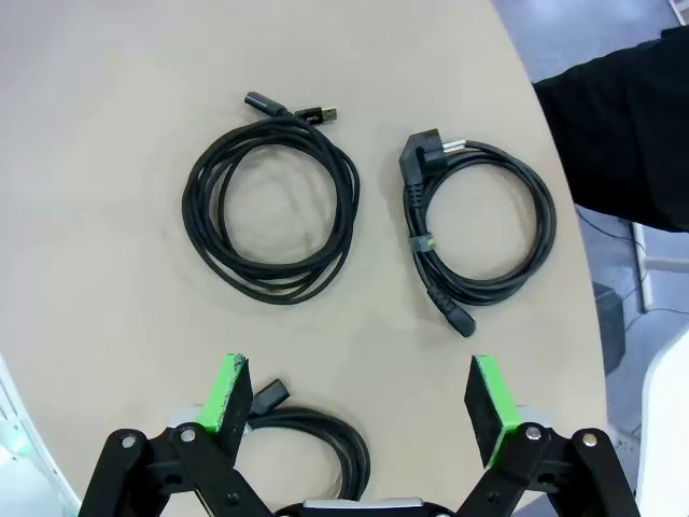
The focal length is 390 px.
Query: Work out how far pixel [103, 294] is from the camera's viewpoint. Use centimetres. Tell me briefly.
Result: Looks like 28.5 cm.
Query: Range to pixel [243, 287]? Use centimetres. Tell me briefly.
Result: Maybe 29.9 cm.
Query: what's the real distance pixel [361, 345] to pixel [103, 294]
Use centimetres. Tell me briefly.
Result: ~22.5 cm
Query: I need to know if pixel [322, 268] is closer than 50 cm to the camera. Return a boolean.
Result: true
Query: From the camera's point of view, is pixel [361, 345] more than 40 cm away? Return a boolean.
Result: false
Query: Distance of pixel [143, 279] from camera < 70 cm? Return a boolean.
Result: true
